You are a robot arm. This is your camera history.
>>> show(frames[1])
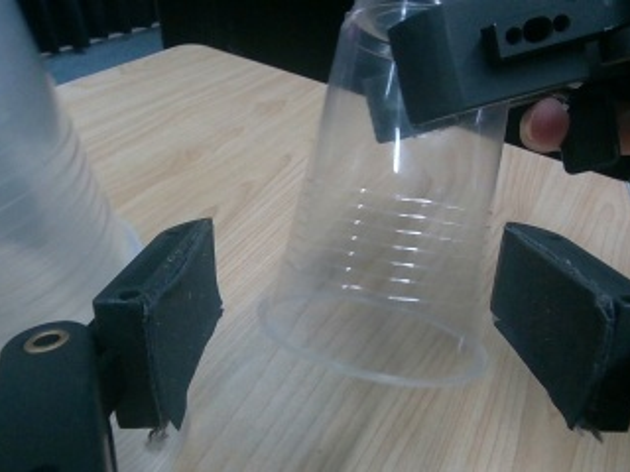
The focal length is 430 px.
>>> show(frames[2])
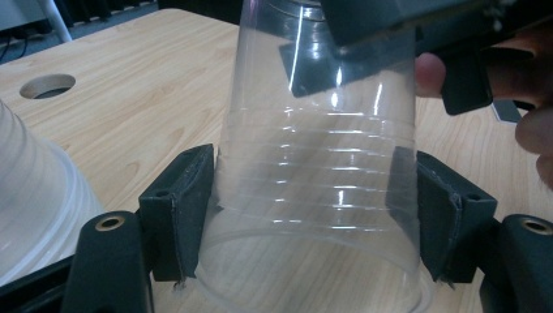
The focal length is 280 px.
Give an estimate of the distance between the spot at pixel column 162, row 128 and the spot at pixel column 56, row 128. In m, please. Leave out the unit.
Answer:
0.092
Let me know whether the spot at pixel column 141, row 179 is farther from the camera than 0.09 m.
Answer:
Yep
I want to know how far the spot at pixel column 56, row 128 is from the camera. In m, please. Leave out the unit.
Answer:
0.248
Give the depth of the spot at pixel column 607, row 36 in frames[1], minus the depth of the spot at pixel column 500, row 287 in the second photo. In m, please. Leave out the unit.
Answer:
0.028
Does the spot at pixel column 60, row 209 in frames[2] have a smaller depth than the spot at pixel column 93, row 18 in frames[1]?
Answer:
Yep
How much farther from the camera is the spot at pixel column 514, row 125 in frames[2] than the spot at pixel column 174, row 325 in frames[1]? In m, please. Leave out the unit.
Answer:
0.198
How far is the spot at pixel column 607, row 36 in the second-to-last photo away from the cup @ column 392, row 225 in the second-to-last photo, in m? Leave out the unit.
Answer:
0.061
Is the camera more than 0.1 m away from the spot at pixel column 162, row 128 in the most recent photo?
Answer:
Yep
